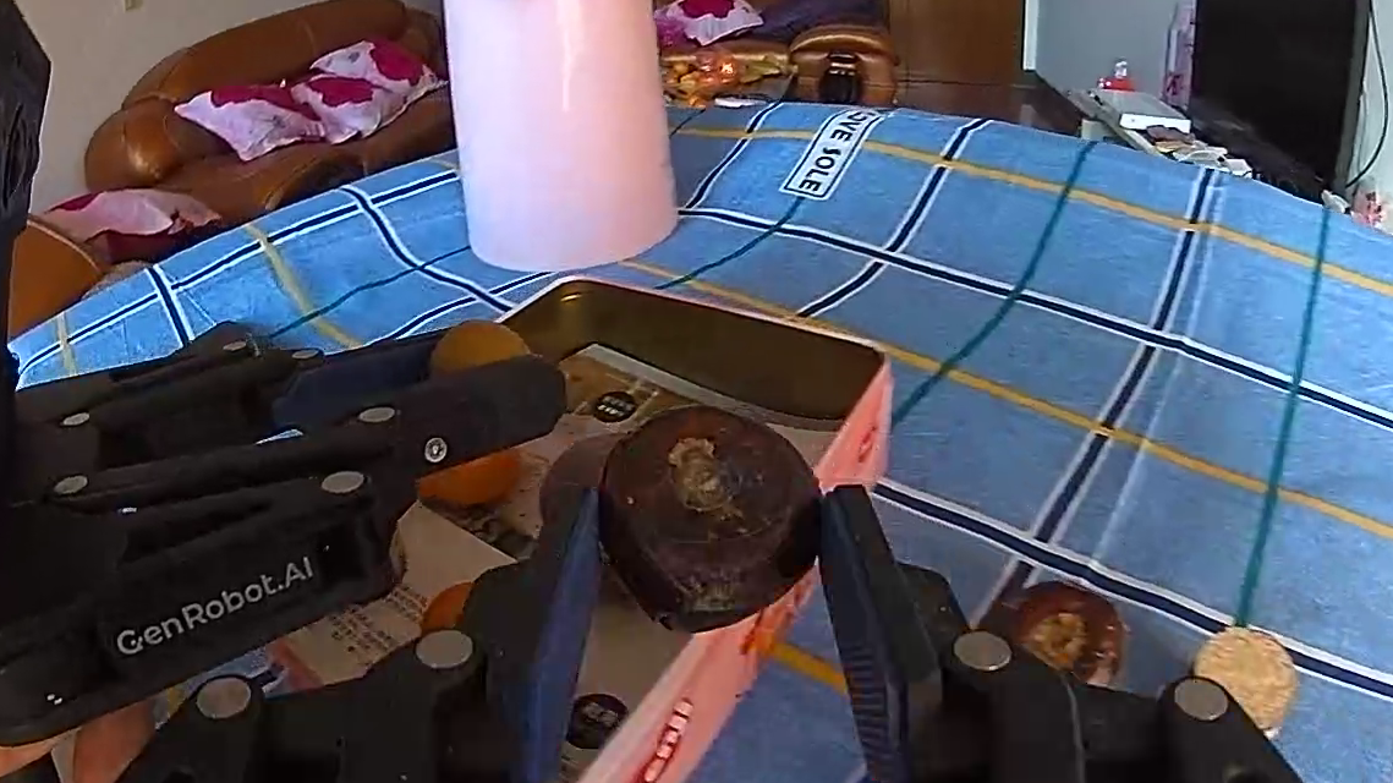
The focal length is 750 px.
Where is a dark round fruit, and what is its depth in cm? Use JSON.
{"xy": [709, 531], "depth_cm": 11.1}
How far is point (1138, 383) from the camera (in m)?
0.296
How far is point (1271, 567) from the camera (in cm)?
19.6
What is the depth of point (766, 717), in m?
0.181
